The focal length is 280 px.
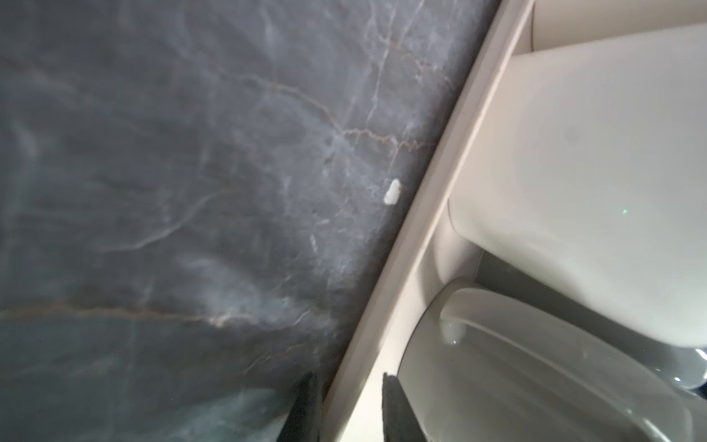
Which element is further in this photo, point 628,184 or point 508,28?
point 508,28

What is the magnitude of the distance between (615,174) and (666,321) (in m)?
0.041

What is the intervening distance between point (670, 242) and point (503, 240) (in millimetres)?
40

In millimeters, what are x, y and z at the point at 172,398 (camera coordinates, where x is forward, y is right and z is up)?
(61, -39, -36)

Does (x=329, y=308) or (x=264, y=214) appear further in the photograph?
(x=329, y=308)

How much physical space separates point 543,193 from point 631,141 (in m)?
0.023

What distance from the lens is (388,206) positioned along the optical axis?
95 millimetres

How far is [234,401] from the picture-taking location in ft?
0.241

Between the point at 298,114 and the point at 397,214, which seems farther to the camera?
the point at 397,214

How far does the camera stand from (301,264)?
7.5 centimetres

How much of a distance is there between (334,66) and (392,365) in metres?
0.113

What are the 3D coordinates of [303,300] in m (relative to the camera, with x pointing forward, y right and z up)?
(0.080, -0.014, -0.021)

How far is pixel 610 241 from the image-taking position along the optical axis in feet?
0.264

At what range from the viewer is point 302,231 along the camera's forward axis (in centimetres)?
7.2

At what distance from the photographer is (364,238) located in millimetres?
91

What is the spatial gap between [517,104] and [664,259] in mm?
58

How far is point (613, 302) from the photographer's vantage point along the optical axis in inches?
3.40

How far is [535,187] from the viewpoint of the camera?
0.300 ft

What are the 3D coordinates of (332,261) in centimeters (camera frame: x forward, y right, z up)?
(8.3, -0.6, -1.1)

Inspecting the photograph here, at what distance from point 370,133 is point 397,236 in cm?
3.9

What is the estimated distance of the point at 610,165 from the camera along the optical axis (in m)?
0.079
